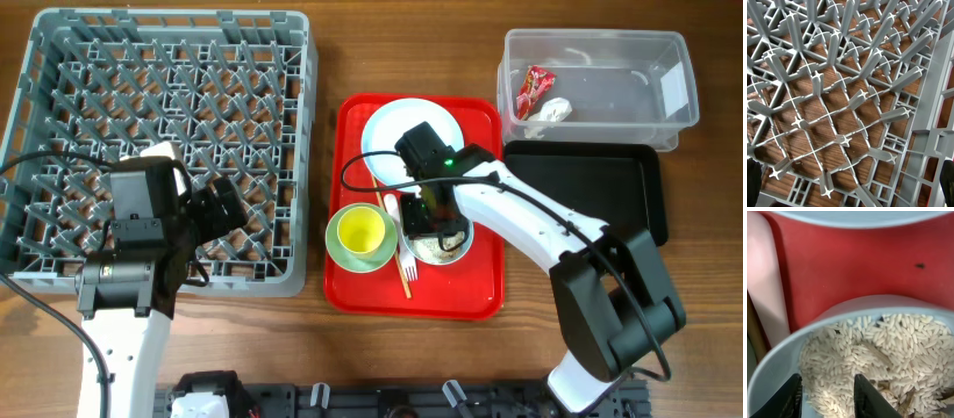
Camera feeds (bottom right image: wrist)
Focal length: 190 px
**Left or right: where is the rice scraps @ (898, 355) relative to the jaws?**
The rice scraps @ (898, 355)? right.

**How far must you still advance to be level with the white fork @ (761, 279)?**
Close to 2.4 cm.

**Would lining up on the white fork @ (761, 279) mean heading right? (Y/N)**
N

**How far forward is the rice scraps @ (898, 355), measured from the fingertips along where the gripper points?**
The rice scraps @ (898, 355) is 1.2 cm ahead.

